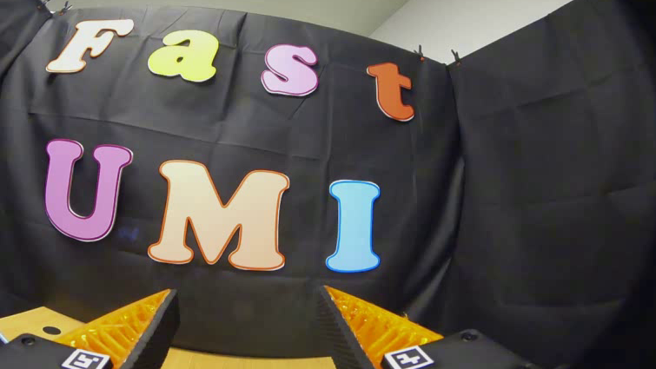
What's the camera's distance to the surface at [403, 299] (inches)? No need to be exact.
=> ~35 inches
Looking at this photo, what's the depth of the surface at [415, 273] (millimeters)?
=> ~916 millimeters
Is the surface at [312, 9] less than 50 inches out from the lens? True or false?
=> false
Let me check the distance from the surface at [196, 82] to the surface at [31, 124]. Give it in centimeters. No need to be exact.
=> ~60 centimeters
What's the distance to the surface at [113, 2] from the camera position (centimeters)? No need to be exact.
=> ~144 centimeters
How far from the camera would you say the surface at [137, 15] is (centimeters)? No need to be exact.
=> ~69 centimeters
